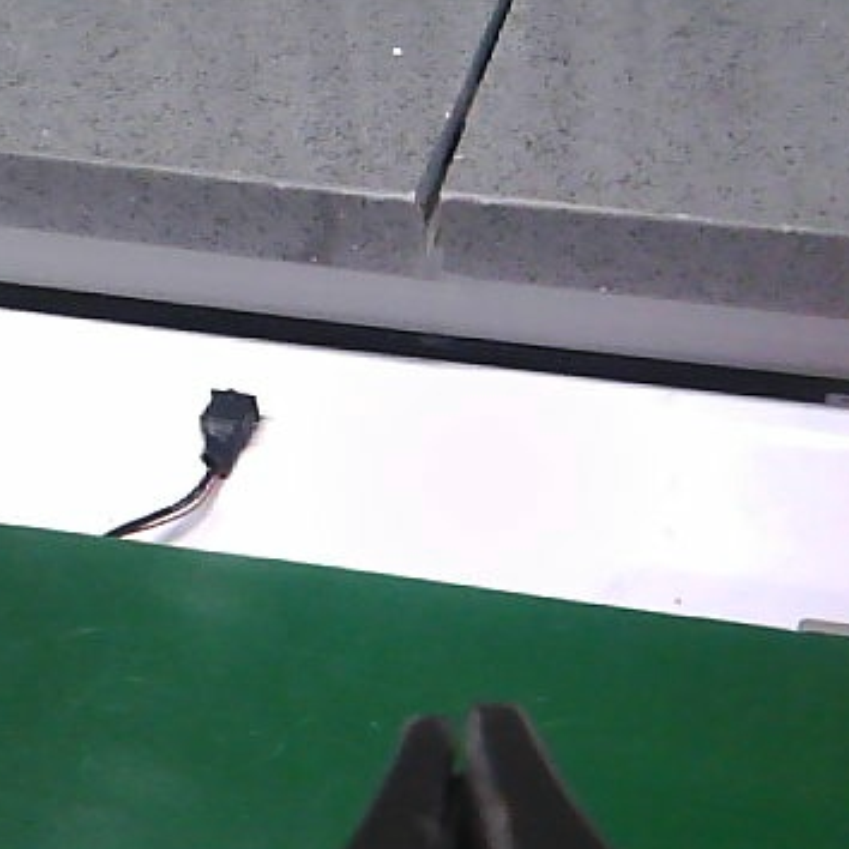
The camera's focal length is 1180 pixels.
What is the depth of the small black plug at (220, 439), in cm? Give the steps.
Actual span ~ 3.6 cm
Endpoints: (209, 466), (241, 393)
Span in pixels = sqrt((241 - 209)**2 + (466 - 393)**2) = 80 px
Depth = focal length * actual span / span in pixels = 1180 * 3.6 / 80 = 53.1 cm
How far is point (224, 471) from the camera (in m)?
0.499
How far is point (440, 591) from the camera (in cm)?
36.9
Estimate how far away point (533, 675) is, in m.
0.348
